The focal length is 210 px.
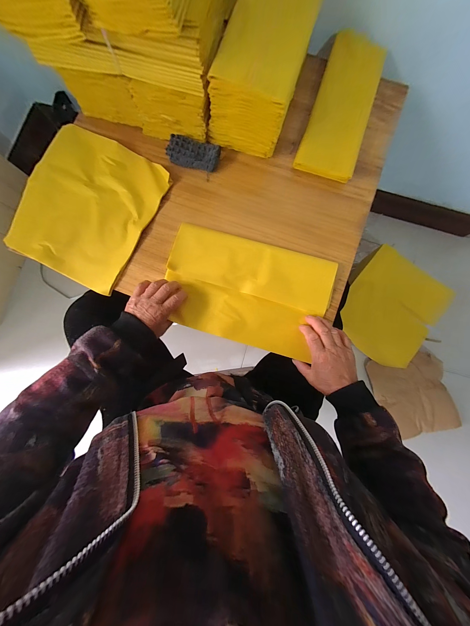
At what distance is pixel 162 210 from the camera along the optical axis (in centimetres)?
44.3

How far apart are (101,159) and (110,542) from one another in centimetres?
60.5

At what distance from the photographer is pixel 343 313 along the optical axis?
2.518 feet

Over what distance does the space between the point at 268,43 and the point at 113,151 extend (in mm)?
344

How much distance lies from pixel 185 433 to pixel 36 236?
48.9 centimetres

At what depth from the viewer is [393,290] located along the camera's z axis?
0.668 m

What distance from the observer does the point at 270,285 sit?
0.416m

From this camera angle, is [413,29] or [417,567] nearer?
[417,567]

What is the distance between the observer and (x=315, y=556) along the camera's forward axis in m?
0.136

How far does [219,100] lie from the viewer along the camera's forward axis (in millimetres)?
373

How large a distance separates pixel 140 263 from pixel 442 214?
1289mm

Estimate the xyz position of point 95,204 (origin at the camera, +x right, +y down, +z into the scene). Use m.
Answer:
(-0.288, -0.224, 0.439)

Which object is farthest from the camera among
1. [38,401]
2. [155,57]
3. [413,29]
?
[413,29]

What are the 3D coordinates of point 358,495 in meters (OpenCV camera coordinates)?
(0.123, 0.182, 0.212)

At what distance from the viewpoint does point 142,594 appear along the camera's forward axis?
11.2 centimetres

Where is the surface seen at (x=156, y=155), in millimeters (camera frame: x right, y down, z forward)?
(-168, -338, 457)

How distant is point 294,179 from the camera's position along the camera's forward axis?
1.468ft

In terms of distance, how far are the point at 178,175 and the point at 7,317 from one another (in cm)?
97.4

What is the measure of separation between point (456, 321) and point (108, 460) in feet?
5.426

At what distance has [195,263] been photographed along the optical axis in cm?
42.3

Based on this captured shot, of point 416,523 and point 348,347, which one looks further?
point 348,347

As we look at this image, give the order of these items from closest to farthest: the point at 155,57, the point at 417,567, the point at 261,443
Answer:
the point at 417,567 → the point at 261,443 → the point at 155,57
